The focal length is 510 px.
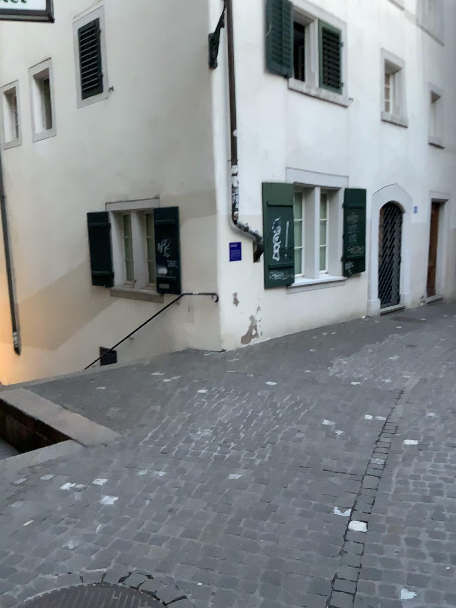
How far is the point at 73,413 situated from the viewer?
4.85m

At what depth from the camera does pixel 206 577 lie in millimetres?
2305

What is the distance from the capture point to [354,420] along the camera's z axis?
453 centimetres

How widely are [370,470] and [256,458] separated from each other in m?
0.80

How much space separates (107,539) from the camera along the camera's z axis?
261cm

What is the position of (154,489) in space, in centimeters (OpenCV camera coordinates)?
(-46, 122, 322)

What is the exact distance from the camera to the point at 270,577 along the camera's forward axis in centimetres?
232

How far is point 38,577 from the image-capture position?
2.26 meters

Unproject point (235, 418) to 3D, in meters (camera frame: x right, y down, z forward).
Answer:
(0.07, 1.10, 4.59)

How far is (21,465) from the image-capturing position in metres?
3.73

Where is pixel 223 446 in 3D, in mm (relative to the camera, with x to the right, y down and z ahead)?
(-29, 1160, 3938)

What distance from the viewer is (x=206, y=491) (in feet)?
10.4

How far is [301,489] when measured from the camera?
323 cm

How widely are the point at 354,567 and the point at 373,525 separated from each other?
449 millimetres
